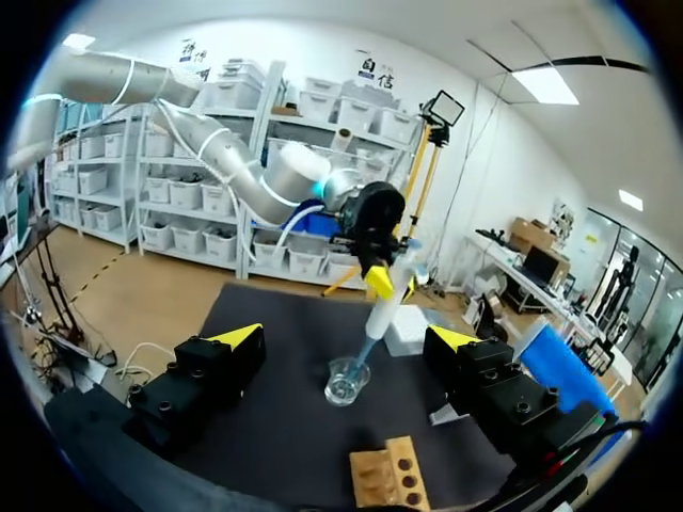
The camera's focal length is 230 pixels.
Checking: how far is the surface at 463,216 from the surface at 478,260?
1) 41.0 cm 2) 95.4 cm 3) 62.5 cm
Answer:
3)
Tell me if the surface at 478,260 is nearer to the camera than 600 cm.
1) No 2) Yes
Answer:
2)
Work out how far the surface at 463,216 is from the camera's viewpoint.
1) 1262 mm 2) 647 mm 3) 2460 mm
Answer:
3)
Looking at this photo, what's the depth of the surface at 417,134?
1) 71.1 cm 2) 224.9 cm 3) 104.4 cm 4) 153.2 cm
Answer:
4)
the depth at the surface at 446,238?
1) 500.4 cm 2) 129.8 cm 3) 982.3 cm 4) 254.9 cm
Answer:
4)
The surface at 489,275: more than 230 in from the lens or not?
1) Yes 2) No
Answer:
2)
